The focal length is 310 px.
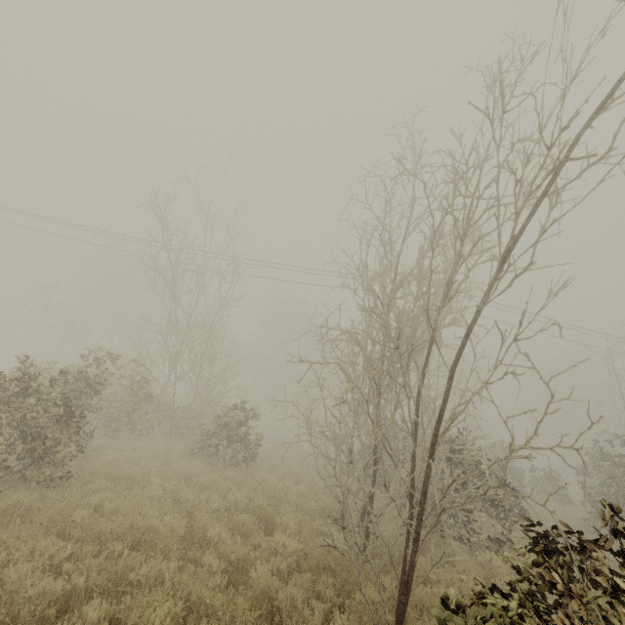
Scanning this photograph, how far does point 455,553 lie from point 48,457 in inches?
420

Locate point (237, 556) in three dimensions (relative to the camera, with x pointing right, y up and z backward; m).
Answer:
(-1.36, -4.42, -5.67)

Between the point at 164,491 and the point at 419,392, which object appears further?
the point at 164,491

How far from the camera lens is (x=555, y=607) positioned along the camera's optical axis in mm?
2660

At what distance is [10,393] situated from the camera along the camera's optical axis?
7.10 metres

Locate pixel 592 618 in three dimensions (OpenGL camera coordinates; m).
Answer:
(2.33, -2.55, -2.61)

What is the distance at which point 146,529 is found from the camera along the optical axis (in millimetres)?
5676

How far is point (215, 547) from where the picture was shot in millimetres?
6242

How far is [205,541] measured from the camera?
604 cm

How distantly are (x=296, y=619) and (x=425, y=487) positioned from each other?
276 cm

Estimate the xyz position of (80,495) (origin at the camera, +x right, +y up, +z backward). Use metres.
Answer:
(-4.94, -3.90, -6.65)

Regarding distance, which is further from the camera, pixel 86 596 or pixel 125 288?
pixel 125 288

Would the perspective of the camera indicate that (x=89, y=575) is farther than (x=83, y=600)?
Yes

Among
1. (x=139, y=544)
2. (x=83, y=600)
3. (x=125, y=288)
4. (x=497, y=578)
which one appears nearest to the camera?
(x=83, y=600)

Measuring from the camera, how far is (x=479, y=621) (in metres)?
2.73

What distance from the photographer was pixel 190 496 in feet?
25.7

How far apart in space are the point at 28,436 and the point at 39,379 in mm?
1369

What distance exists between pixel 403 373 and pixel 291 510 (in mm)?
6592

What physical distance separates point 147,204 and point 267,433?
24559mm

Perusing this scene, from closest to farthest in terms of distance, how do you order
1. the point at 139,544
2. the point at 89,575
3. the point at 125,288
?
the point at 89,575 → the point at 139,544 → the point at 125,288
